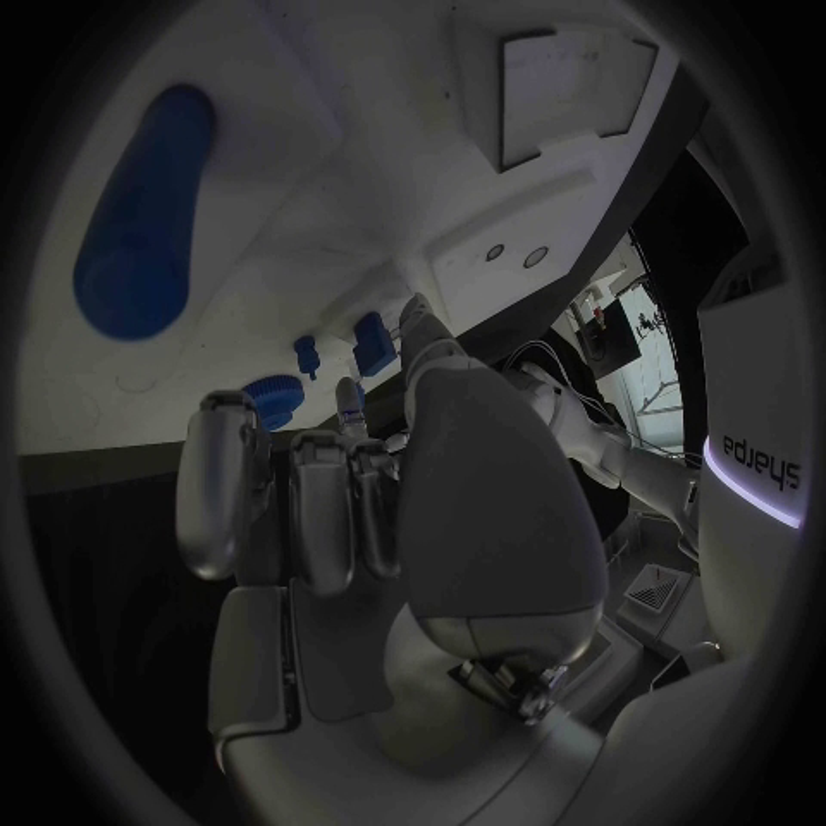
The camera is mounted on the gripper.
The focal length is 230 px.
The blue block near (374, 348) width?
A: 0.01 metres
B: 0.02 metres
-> B: 0.02 metres
